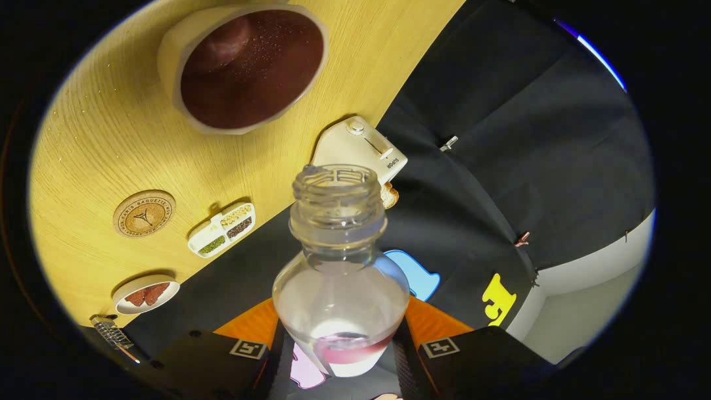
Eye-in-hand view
<question>From this vantage point, how far off is the white toaster at (360, 147) in centimetres? Just the number.</question>
<answer>39.6</answer>
<question>Could you estimate how far the pale cup at (244, 65) is from the camera in centimetres? Just the number.</question>
<answer>11.5</answer>
<question>depth of the surface at (449, 113)
Answer in centimetres. Just the number.</question>
<answer>88.3</answer>
